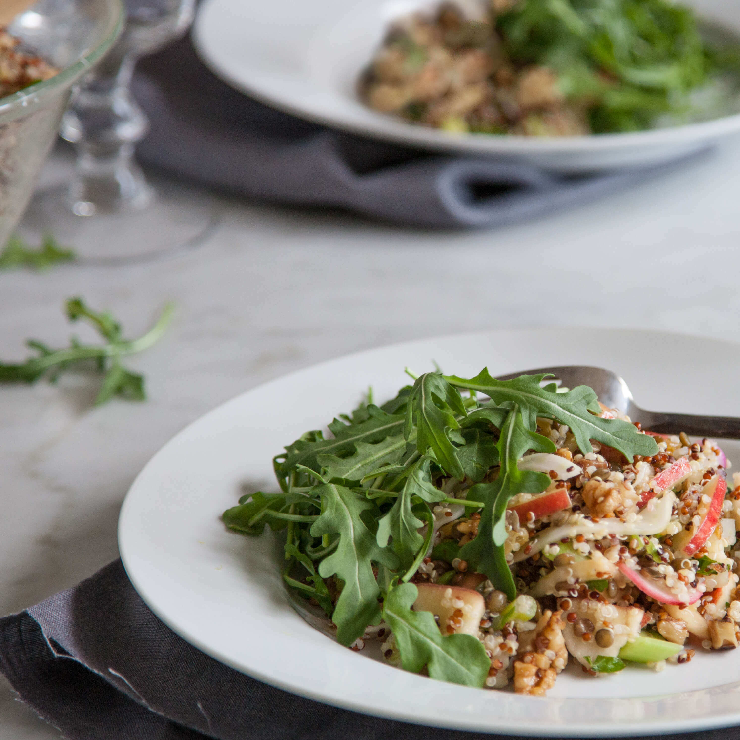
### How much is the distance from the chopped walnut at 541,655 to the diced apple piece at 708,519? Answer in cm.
7.1

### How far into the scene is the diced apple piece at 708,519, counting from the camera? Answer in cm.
53.3

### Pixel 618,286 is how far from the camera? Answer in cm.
77.9

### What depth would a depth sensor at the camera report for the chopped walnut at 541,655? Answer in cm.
49.9

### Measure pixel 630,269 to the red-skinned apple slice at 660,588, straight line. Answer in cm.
30.1

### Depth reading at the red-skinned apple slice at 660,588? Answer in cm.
51.7

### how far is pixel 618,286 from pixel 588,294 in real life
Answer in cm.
1.5

